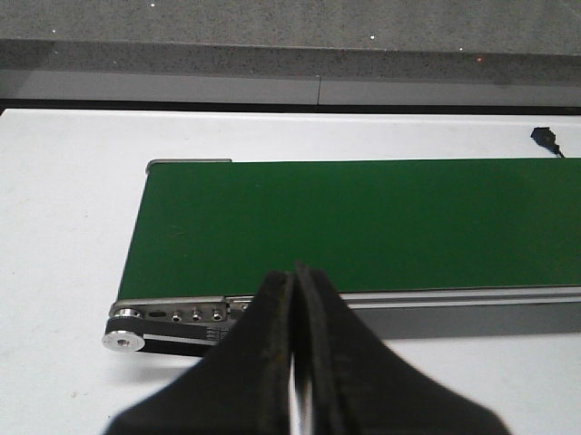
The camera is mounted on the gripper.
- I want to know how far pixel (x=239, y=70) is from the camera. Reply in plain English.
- It's about 57 cm away.
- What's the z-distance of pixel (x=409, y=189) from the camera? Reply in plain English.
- Its depth is about 42 cm.
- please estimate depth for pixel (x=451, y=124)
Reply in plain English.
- Roughly 61 cm from the viewpoint.
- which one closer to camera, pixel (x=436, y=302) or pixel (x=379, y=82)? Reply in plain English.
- Pixel (x=436, y=302), I think.
